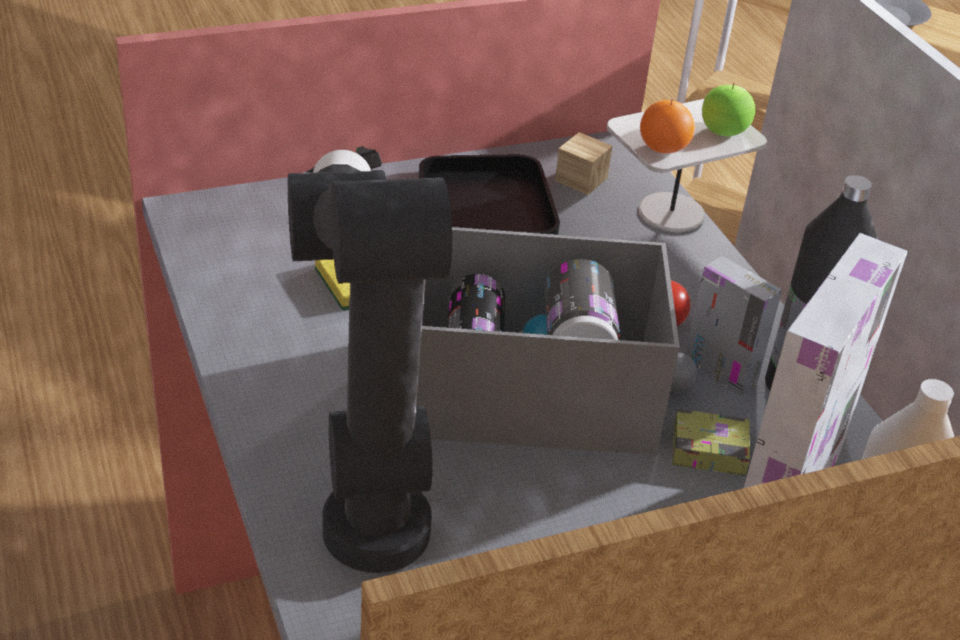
> What distance is the block at (583, 163) from the camera at?
a. 3.36 metres
b. 2.04 metres
c. 5.54 metres
b
> What distance is the jar at (581, 301) from the camera at?
a. 0.78 metres
b. 3.22 metres
c. 1.59 metres
d. 6.53 metres
c
> What distance is the box at (732, 324) from the camera at?
a. 3.36 metres
b. 1.69 metres
c. 6.71 metres
d. 0.85 metres
b
> What distance is pixel (660, 103) from the camera at?
a. 0.20 metres
b. 1.87 metres
c. 0.88 metres
d. 0.41 metres
b
> What distance is the tray at (496, 192) from the camera at?
a. 2.05 metres
b. 1.21 metres
a
> What distance is pixel (7, 453) from the camera at?
a. 2.77 metres
b. 1.42 metres
a
